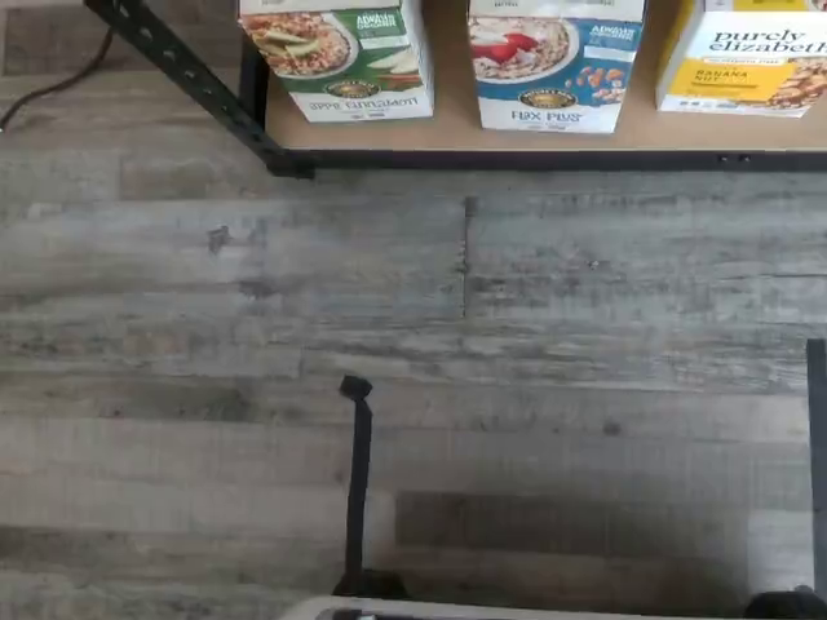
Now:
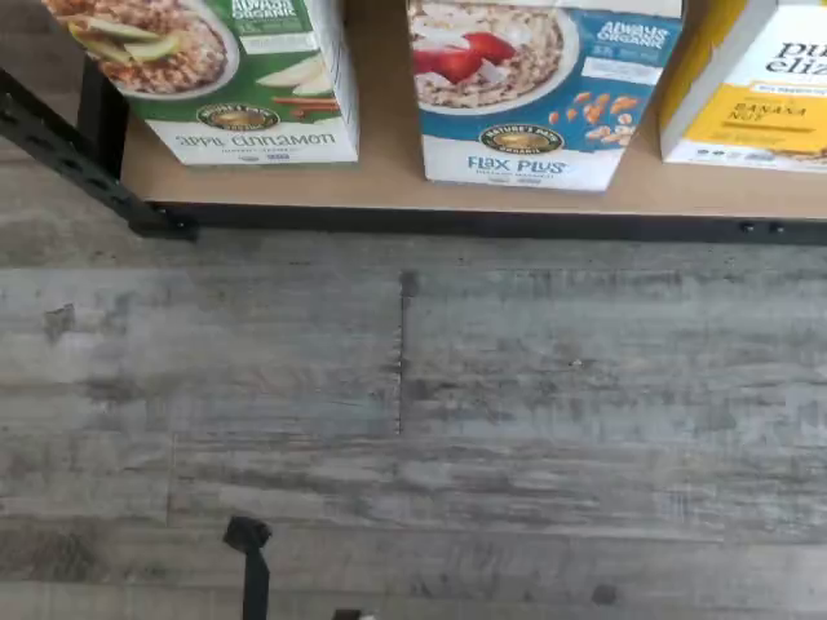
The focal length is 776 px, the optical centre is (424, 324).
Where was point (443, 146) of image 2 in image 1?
[494, 104]
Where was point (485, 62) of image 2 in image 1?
[519, 50]
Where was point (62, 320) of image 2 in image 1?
[220, 238]
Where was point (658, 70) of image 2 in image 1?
[633, 53]
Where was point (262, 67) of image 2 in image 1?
[372, 57]
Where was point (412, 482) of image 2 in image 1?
[473, 351]
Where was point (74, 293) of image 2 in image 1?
[227, 218]
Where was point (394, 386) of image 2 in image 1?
[459, 283]
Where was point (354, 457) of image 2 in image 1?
[431, 334]
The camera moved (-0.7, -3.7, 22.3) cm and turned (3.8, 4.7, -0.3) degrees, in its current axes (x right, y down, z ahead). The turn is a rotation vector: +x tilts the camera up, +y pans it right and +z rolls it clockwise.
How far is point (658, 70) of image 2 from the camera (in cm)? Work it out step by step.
Match in image 1: (633, 53)
Lens distortion: small
Corrected for the turn = (633, 53) rotated by (-3.8, -4.7, 0.3) degrees = (564, 115)
Parallax in x = 564 - 658 = -94 px
Pixels from centre = 564 - 424 = 140 px
Depth = (focal length * move right - pixels from centre * move ahead) / parallax = (776 * (-0.7) - 140 * 22.3) / (-94) = (-543.2 - 3122) / (-94) = -3665.2 / (-94) = 39.0 cm
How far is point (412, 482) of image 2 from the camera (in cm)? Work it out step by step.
Match in image 1: (473, 351)
Lens distortion: small
Corrected for the turn = (473, 351) rotated by (-3.8, -4.7, 0.3) degrees = (409, 403)
Parallax in y = 403 - 482 = -79 px
Pixels from centre = 403 - 324 = 79 px
Depth = (focal length * move down - pixels from centre * move ahead) / parallax = (776 * (-3.7) - 79 * 22.3) / (-79) = (-2871.2 - 1761.7) / (-79) = -4632.9 / (-79) = 58.6 cm
